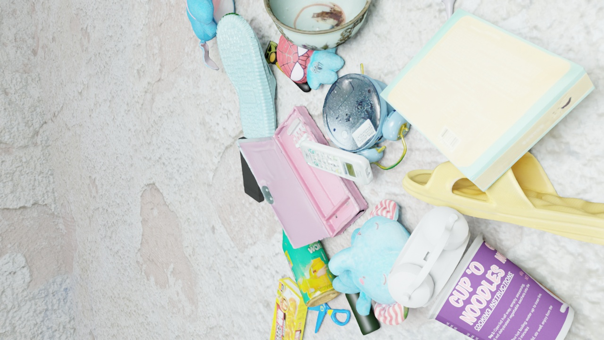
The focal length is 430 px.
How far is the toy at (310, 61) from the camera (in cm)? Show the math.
Edge pixels: (276, 50), (343, 66)
Real size ≈ 11.8 cm
Size in the image = sqrt((343 - 276)^2 + (66 - 50)^2) = 69 px
Depth = focal length * real size / size in the image = 430 * 11.8 / 69 = 73.5 cm
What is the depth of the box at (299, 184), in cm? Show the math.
Edge pixels: (276, 130), (339, 234)
Real size ≈ 20.8 cm
Size in the image = sqrt((339 - 276)^2 + (234 - 130)^2) = 122 px
Depth = focal length * real size / size in the image = 430 * 20.8 / 122 = 73.3 cm
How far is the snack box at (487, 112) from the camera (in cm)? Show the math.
Edge pixels: (577, 64), (468, 179)
Real size ≈ 18.0 cm
Size in the image = sqrt((577 - 468)^2 + (179 - 64)^2) = 158 px
Depth = focal length * real size / size in the image = 430 * 18.0 / 158 = 49.0 cm
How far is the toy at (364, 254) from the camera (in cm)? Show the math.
Edge pixels: (387, 199), (383, 322)
Real size ≈ 18.5 cm
Size in the image = sqrt((387 - 383)^2 + (322 - 199)^2) = 123 px
Depth = focal length * real size / size in the image = 430 * 18.5 / 123 = 64.7 cm
